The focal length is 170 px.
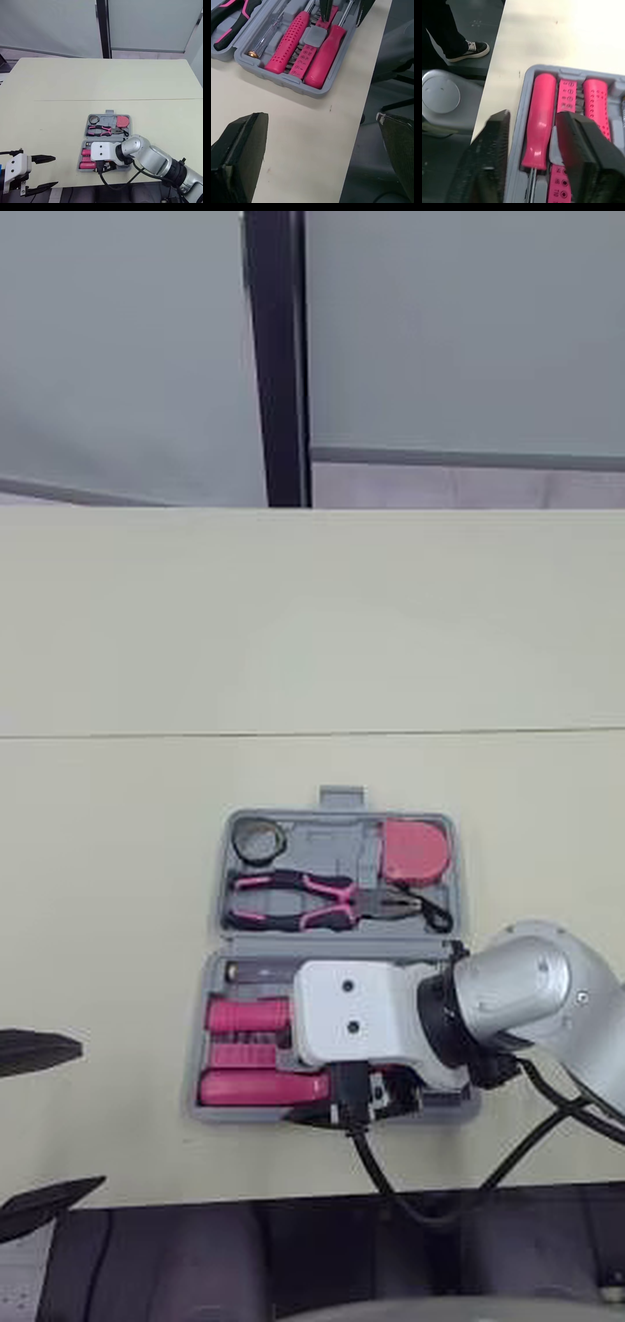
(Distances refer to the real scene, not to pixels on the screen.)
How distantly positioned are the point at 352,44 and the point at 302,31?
2.77 inches

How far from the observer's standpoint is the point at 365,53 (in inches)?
8.79

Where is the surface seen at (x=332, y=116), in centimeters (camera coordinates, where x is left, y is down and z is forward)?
(-2.2, 1.6, 18.8)

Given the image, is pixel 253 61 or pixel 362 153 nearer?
pixel 253 61

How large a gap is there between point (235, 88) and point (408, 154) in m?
0.182

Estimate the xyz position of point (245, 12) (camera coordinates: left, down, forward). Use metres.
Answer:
(0.088, -0.117, 0.215)

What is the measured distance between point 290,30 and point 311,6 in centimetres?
5.7

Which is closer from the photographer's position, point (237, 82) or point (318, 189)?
point (318, 189)

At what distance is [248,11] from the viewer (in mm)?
216

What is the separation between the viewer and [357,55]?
0.727 ft

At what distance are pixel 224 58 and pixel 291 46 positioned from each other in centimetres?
8.2

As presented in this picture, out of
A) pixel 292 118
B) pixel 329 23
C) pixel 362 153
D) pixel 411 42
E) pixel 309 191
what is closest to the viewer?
pixel 309 191

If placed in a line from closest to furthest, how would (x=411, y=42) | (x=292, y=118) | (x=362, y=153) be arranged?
(x=292, y=118), (x=362, y=153), (x=411, y=42)

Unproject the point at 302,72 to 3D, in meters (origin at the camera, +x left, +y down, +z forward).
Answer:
(0.012, -0.032, 0.188)

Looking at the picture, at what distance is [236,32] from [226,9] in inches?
1.77

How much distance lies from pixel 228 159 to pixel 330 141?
13.4 cm

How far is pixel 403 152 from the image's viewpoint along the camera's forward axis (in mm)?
78

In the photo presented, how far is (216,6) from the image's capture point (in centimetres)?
21.9

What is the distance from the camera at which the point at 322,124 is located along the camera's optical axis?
0.603 ft

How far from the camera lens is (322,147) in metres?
0.175

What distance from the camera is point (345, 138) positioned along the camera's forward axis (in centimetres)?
18.1

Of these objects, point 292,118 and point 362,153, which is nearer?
point 292,118

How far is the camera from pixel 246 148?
0.063 m
